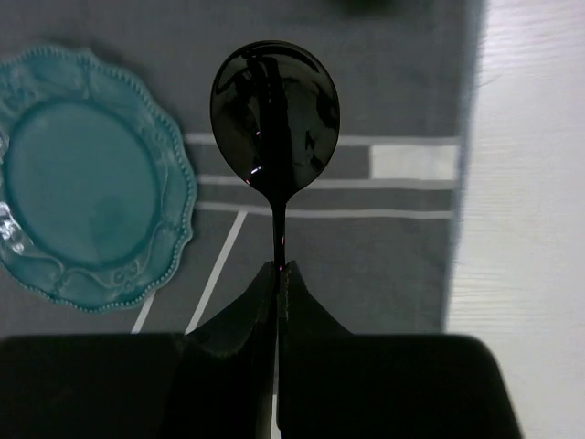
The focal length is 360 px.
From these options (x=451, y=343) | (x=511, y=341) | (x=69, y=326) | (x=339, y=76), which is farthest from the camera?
(x=69, y=326)

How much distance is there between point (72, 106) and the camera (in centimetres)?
26.9

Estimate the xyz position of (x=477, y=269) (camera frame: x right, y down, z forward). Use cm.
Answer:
(13.8, 3.5, 27.0)

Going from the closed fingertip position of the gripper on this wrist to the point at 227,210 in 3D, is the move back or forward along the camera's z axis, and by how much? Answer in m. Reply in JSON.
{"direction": "forward", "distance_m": 0.129}

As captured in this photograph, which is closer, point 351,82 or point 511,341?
point 351,82

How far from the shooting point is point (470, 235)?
0.264 metres

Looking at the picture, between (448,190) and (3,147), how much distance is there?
1.133 ft

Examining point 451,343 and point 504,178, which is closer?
point 451,343

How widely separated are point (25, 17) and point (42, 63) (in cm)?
3.7

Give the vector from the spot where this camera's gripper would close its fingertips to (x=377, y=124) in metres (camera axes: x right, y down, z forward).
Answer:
(0.063, -0.087, 0.101)

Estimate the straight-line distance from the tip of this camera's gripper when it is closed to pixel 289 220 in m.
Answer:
0.126

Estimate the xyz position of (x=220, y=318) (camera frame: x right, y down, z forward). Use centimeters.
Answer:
(-1.8, 2.4, 8.8)

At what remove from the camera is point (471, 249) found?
266 millimetres

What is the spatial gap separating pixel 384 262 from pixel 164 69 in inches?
8.40

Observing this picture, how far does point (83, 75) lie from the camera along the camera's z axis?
10.06 inches

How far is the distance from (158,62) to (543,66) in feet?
0.853

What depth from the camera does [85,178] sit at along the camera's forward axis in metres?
0.284

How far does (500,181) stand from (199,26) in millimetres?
235

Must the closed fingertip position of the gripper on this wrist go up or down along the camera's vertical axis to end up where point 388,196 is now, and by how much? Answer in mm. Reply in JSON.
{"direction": "up", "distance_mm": 38}

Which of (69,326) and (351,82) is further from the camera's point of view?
(69,326)

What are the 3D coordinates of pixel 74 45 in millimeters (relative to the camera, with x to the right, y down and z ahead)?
(-160, -128, 259)

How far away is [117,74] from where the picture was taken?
250 millimetres

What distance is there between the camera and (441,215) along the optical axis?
261mm

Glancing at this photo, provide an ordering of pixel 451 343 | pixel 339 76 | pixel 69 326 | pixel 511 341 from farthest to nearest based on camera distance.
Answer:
pixel 69 326 > pixel 511 341 > pixel 339 76 > pixel 451 343

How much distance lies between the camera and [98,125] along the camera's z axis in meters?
0.271

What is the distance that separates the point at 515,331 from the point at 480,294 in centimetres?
4.4

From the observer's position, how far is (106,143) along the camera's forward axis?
10.80 inches
